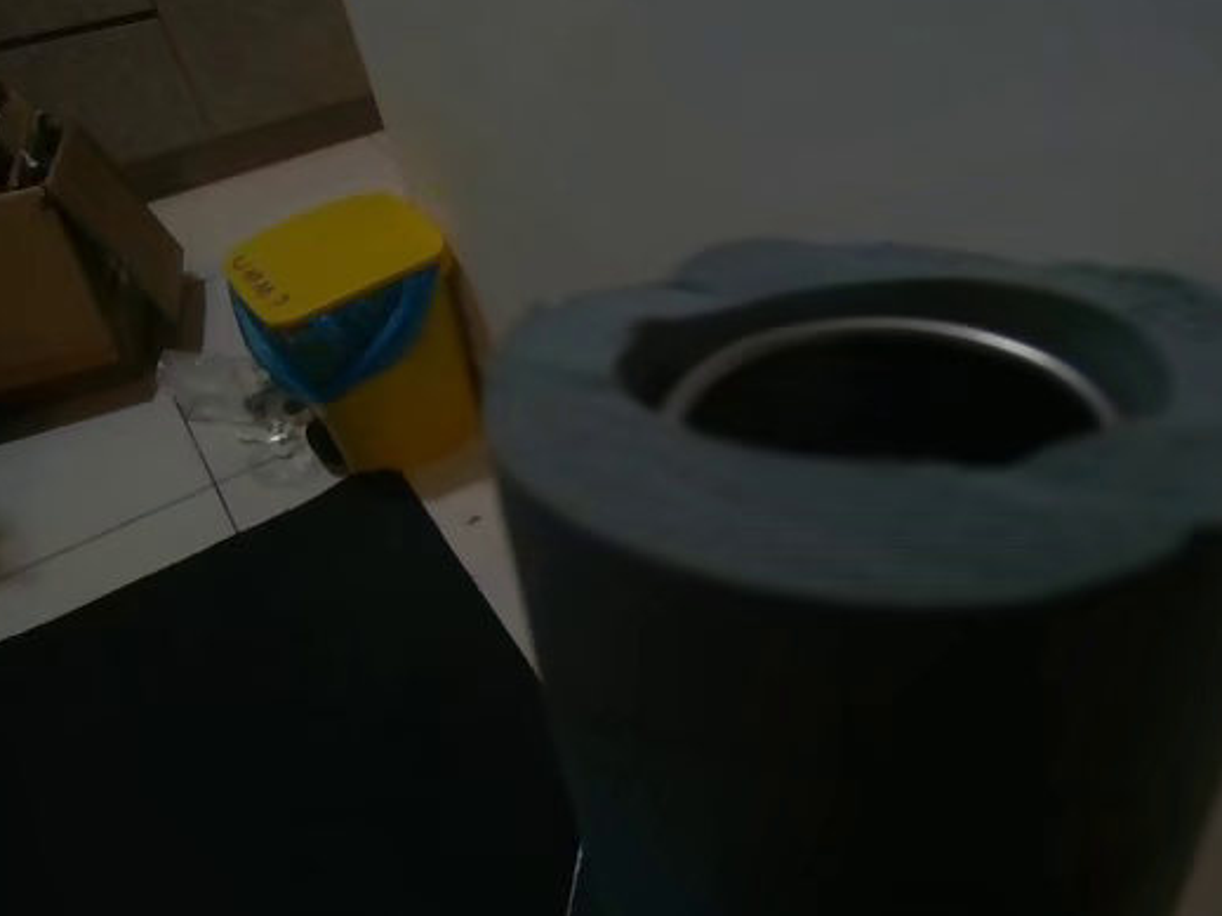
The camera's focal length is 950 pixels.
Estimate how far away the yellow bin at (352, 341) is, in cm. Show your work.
Physical span ≈ 20.5 cm
Endpoints: (269, 369), (452, 308)
Apparent span = √((452 - 269)² + (369 - 308)²) = 193 px
Distance = focal length · physical span / apparent span = 950 · 20.5 / 193 = 100.9 cm
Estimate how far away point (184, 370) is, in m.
1.284
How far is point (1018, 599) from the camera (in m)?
0.094
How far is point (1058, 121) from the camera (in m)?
0.350
